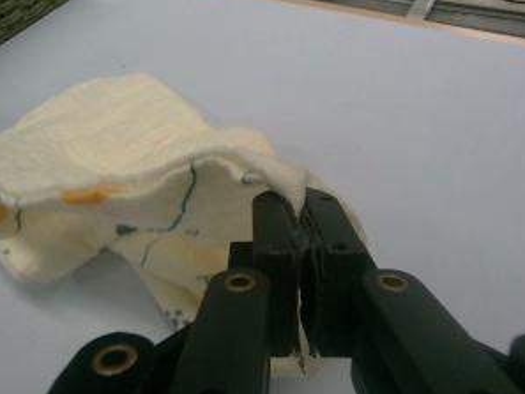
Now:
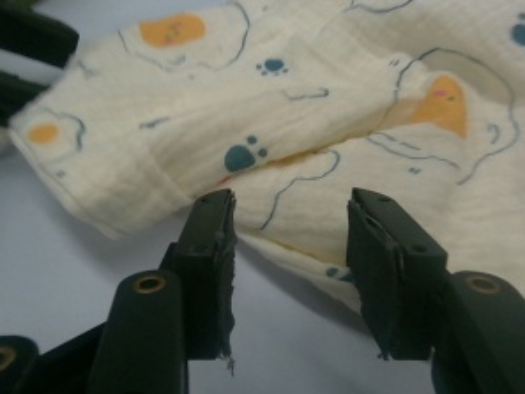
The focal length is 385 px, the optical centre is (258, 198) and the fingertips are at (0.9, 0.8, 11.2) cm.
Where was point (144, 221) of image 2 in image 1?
[67, 271]
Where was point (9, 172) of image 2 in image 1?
out of view
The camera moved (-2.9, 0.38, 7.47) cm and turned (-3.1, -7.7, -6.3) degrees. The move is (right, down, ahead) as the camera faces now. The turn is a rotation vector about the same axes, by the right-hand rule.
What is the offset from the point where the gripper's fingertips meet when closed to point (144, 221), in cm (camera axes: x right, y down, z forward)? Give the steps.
Match in image 1: (67, 271)
Lens distortion: too large to triangulate
Depth by eye ≈ 13.5 cm
Right of the camera = (x − centre x) × depth ÷ focal length = (144 − 258) × 13.5 ÷ 385 = -4.0 cm
Down from the camera = (y − centre y) × depth ÷ focal length = (221 − 198) × 13.5 ÷ 385 = 0.8 cm
Offset = (right, down, depth) − fingertips = (-4.0, 0.8, 13.5) − (0.9, 0.8, 11.2) = (-4.9, 0.0, 2.3) cm
Between the fingers? no
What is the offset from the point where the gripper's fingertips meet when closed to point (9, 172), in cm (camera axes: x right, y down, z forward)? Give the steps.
Match in image 1: out of view, so can't triangulate
Depth by eye ≈ 17.9 cm
Right of the camera ≈ -11.7 cm
Down from the camera ≈ -1.3 cm
Offset = (right, down, depth) − fingertips = (-11.7, -1.3, 17.9) − (0.9, 0.8, 11.2) = (-12.6, -2.1, 6.7) cm
Between the fingers? no
